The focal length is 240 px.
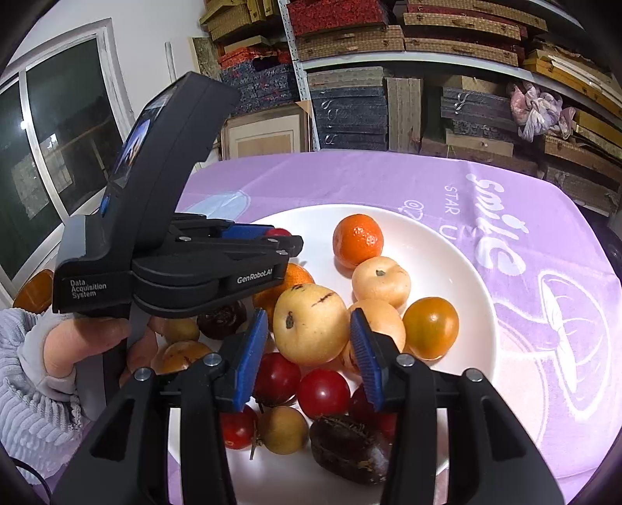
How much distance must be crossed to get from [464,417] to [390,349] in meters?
0.040

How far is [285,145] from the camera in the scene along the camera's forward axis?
1.208 metres

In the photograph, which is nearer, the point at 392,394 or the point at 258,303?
the point at 392,394

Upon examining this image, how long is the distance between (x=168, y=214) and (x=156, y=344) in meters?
0.090

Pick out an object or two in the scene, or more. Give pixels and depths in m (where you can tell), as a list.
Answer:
- grey sleeve [26, 395]
- yellow spotted pear [311, 323]: 0.118 m
- white plate [447, 249]: 0.169 m
- dark brown fruit [350, 449]: 0.074 m
- orange-yellow tomato [430, 328]: 0.118 m

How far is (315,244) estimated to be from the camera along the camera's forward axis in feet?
0.788

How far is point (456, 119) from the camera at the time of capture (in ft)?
2.594

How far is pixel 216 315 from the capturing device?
0.168m

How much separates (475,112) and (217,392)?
1.228 m

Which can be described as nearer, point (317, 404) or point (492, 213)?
point (317, 404)

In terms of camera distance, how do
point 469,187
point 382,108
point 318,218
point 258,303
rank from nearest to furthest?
point 258,303, point 318,218, point 469,187, point 382,108

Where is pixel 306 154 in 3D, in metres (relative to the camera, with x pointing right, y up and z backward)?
(0.000, 0.242, -0.534)

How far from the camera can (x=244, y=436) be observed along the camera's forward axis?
0.321 feet

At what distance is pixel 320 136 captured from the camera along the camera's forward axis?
4.043 feet

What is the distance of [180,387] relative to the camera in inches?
2.46

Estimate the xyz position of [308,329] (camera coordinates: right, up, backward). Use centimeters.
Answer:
(0.1, -3.8, -11.8)

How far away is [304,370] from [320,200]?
25.6 centimetres

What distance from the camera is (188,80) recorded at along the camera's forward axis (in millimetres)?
67
